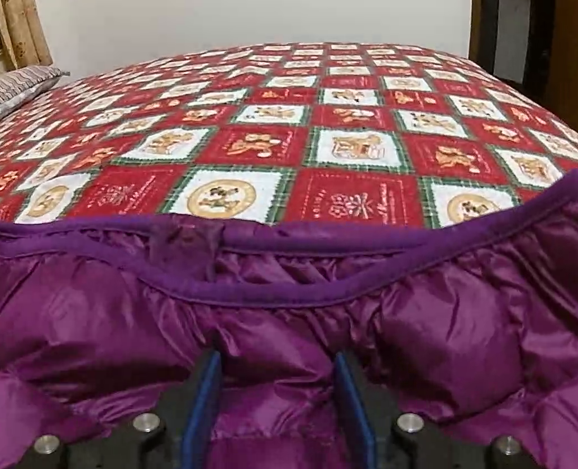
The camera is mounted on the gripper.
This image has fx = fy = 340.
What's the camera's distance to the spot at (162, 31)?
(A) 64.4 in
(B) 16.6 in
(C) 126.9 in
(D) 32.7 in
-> (A) 64.4 in
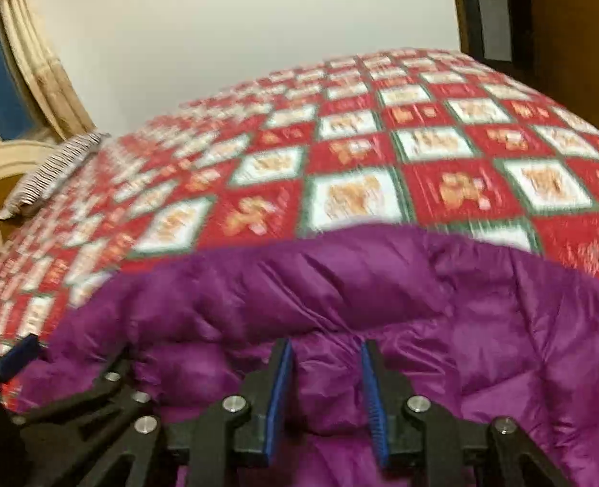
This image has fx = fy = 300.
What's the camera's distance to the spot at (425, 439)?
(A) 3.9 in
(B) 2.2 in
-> (B) 2.2 in
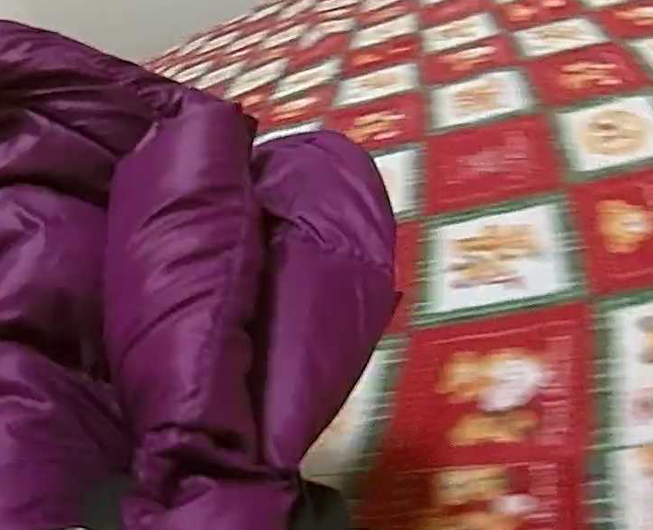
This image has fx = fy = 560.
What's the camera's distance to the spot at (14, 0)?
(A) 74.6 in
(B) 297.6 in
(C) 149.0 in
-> (A) 74.6 in
